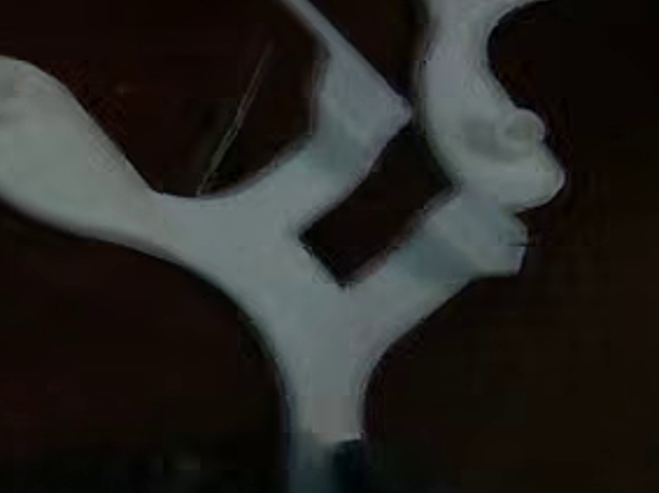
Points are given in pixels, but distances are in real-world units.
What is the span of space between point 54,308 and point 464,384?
0.063 meters

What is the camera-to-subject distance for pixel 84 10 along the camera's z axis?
0.158 meters

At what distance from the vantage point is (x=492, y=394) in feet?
0.492

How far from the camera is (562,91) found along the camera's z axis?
195 mm

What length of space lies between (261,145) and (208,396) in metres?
0.047

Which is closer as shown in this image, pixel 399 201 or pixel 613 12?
pixel 399 201

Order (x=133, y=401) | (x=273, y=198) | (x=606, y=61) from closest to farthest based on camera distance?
(x=133, y=401) < (x=273, y=198) < (x=606, y=61)

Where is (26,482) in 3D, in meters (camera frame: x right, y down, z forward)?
(-0.037, 0.029, 0.112)

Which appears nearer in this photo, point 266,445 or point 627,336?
point 266,445

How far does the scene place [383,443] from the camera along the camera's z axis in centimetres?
13.6

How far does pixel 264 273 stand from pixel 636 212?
0.078 m

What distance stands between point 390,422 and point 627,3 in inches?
4.79

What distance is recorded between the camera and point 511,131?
17.7cm

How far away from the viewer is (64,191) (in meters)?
0.135

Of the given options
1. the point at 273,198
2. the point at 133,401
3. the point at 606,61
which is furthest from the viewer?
the point at 606,61

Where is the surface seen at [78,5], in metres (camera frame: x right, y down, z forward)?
(-0.042, -0.040, 0.159)

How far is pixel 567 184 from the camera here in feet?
0.598

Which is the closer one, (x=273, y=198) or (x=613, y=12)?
(x=273, y=198)

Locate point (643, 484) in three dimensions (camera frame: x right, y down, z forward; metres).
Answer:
(0.048, 0.037, 0.153)

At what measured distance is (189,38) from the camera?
165 millimetres

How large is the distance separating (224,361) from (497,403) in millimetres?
44

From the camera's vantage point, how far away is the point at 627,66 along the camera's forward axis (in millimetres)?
207

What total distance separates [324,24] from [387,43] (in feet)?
0.040
